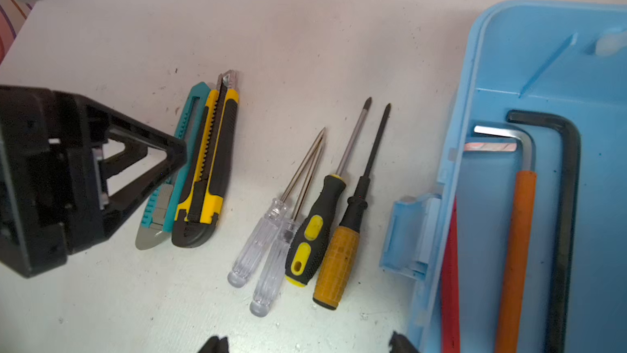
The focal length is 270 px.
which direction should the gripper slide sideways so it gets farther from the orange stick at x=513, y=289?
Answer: left
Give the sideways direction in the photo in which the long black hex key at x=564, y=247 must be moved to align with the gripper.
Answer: left
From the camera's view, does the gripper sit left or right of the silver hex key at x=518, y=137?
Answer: left
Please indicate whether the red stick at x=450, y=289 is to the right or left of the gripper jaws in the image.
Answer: right
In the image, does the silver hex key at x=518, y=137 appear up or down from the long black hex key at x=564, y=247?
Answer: up
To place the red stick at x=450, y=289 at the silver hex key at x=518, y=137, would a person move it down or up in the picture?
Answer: up
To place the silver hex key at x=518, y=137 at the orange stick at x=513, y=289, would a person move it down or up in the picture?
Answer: down
